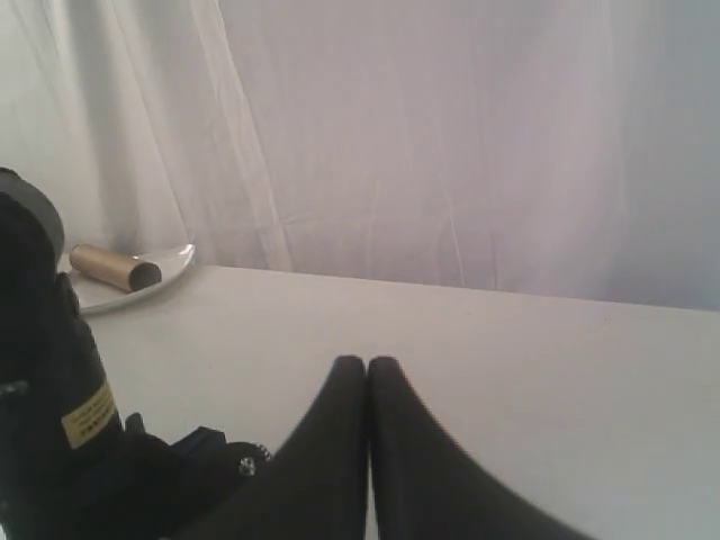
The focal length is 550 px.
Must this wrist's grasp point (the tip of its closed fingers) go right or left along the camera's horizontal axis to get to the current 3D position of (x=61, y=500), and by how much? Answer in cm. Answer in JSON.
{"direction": "left", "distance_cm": 14.1}

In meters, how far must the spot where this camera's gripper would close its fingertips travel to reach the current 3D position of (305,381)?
0.426

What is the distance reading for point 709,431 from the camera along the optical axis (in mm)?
395

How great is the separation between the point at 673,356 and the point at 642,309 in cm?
9.3

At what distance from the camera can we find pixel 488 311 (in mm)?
623

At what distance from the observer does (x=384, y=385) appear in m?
0.101

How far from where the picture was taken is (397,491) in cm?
7.1

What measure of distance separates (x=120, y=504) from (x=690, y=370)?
0.438 meters

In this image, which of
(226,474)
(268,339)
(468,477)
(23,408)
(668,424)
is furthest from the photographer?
(268,339)

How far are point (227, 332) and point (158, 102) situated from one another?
34.4 centimetres

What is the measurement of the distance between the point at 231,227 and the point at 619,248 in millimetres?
516

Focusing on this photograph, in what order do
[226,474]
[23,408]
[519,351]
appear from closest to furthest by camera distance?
1. [23,408]
2. [226,474]
3. [519,351]

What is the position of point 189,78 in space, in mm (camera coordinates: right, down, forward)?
(-221, -216, 730)

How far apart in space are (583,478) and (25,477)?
32.6 centimetres

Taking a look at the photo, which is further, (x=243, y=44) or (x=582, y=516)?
(x=243, y=44)

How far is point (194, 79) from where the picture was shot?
728mm

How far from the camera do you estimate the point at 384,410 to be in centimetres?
9.3

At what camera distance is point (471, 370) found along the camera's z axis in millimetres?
510

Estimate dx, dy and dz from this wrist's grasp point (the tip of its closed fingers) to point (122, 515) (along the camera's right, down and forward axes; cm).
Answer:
(-11.4, 10.1, 15.2)

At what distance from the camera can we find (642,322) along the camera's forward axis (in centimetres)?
55.2

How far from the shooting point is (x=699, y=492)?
34.6 cm

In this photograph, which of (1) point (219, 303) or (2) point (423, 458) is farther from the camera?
(1) point (219, 303)

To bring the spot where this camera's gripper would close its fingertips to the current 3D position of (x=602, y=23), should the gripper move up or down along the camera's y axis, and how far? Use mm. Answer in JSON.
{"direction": "up", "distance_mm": 218}

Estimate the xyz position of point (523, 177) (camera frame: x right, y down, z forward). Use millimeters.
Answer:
(169, -68, 570)

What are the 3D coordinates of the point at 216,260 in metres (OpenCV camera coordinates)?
(-0.221, 0.027, 0.863)

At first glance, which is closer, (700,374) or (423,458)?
(423,458)

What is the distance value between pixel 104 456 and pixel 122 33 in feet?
2.115
